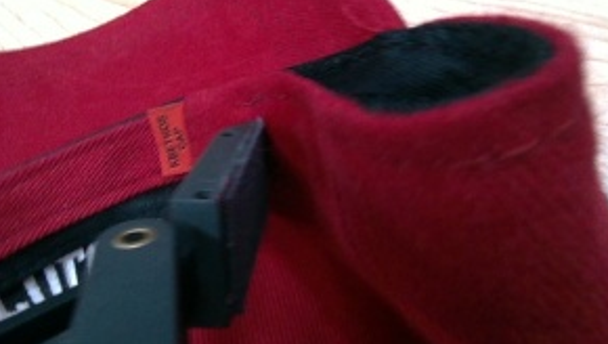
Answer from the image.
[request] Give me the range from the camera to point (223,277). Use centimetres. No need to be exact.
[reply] roughly 7 cm
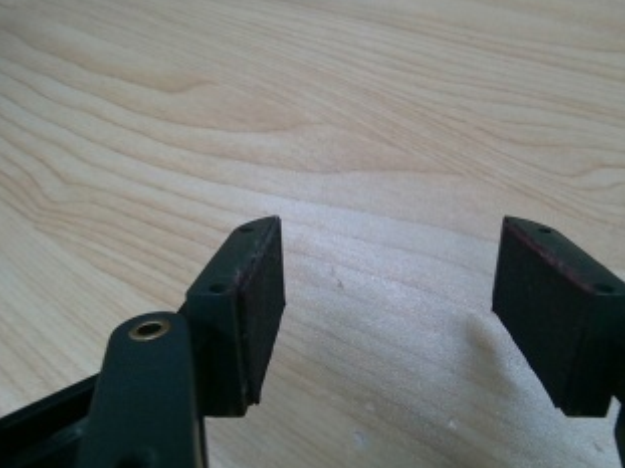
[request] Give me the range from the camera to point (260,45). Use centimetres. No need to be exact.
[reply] roughly 20 cm
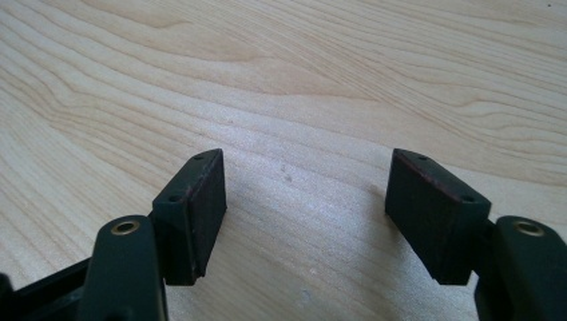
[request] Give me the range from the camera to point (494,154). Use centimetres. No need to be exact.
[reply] roughly 12 cm
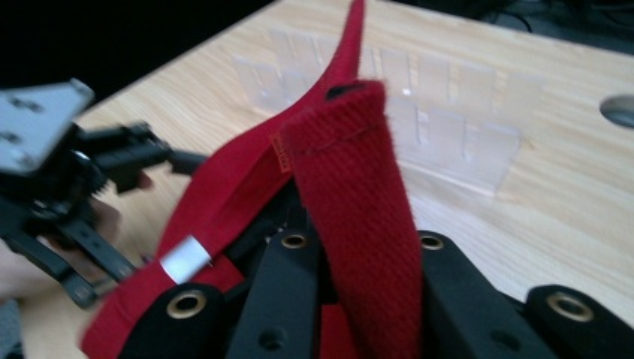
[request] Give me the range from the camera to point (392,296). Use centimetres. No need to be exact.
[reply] roughly 6 cm
